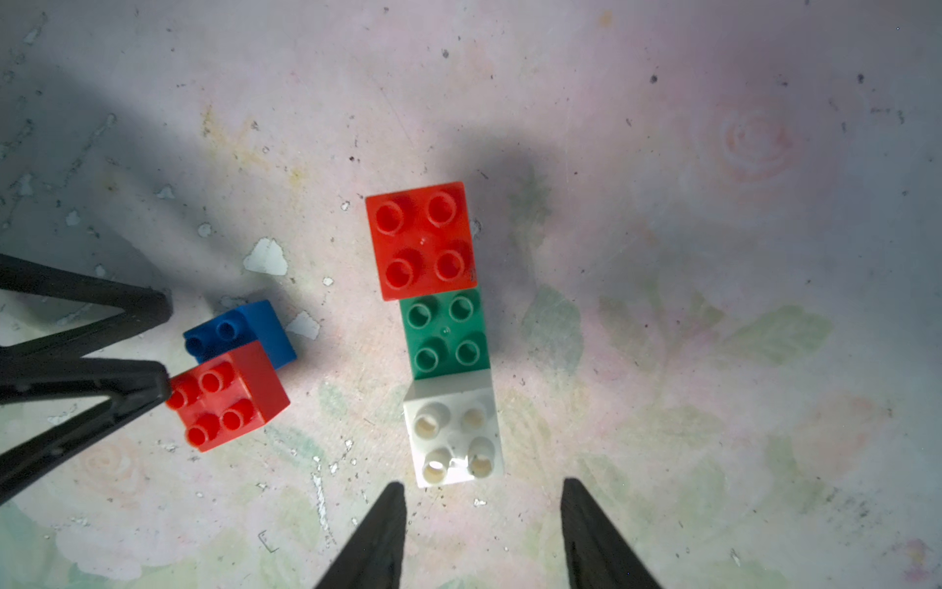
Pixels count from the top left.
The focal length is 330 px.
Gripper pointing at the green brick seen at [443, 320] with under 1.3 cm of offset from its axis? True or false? False.
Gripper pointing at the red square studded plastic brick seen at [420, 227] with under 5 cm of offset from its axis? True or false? False.
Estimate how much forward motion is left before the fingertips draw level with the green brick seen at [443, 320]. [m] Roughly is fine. Estimated 0.05 m.
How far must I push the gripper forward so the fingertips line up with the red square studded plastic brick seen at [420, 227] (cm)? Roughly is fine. That'd be 4 cm.
